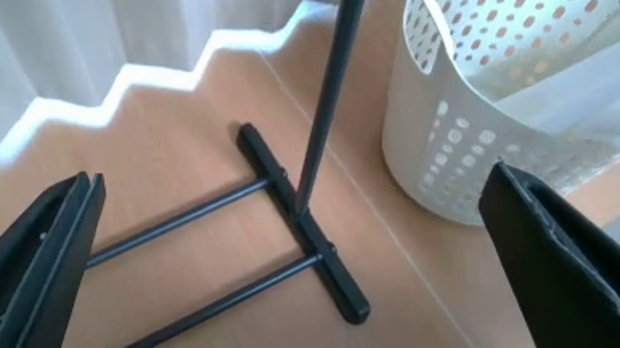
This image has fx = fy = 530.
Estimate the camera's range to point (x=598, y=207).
101.5 cm
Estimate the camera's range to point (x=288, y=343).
81.7 cm
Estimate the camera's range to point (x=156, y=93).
103.2 cm
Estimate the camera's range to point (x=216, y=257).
87.2 cm
